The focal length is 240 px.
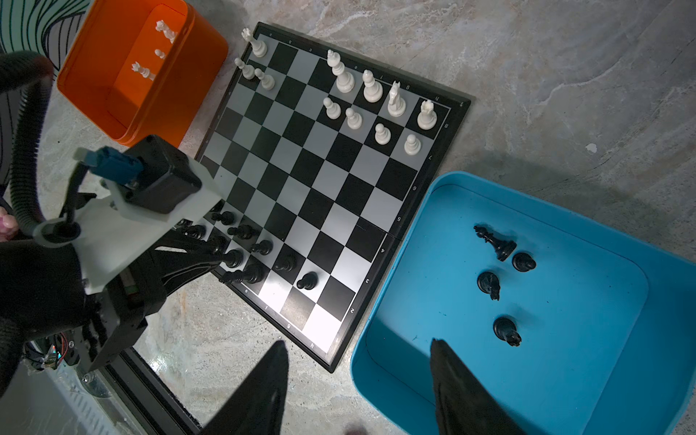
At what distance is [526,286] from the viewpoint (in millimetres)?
216

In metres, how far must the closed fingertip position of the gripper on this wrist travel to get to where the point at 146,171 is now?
0.141

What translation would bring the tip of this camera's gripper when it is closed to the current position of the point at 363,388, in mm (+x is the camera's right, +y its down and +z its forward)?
(6, 79, 100)

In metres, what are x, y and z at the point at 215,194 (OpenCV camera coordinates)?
(-0.096, -0.012, 0.163)

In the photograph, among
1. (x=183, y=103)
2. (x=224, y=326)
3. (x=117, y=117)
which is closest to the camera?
(x=224, y=326)

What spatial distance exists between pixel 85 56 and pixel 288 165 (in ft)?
1.215

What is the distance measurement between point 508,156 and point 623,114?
0.095 meters

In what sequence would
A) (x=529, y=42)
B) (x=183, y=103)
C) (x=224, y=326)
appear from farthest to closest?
(x=183, y=103)
(x=224, y=326)
(x=529, y=42)

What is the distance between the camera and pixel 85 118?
1.355 ft

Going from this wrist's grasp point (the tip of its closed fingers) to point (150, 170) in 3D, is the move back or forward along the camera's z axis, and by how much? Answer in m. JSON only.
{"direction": "forward", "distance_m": 0.039}

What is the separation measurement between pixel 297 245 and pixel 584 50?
1.066 feet

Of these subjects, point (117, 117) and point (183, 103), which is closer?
point (183, 103)

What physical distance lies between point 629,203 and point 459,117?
15.5 centimetres

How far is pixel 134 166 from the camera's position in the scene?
0.129 m

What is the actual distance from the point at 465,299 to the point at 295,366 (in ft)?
0.629

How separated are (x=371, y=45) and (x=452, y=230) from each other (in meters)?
0.215

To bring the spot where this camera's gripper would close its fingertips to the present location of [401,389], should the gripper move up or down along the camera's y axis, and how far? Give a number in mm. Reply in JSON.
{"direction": "down", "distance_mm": 100}

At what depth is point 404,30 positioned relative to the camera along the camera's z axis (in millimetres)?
274

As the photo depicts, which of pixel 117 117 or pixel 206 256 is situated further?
pixel 117 117

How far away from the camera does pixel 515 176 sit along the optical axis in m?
0.229

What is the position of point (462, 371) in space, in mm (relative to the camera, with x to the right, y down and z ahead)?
(32, 45, 75)

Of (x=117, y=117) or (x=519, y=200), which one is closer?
(x=519, y=200)

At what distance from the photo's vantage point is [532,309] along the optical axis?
0.698 ft

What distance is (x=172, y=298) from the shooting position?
325 millimetres

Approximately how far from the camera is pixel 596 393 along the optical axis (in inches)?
7.68

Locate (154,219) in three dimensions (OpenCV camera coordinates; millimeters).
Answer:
(-120, 3, 144)

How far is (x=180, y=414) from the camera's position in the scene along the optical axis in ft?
0.992
